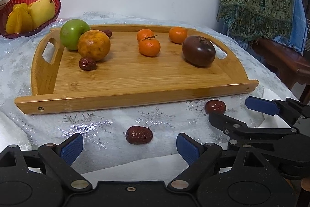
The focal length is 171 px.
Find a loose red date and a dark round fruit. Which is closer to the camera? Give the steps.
Loose red date: at (139, 135), depth ≈ 17.2 cm
Dark round fruit: at (198, 50), depth ≈ 27.2 cm
Depths: 17.2 < 27.2
Closer to the camera: loose red date
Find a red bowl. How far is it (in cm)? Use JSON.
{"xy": [0, 25], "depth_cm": 36.0}
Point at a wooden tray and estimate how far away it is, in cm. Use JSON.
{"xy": [131, 100], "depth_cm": 20.4}
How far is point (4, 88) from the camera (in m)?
0.221
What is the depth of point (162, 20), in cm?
70.5
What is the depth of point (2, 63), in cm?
28.0
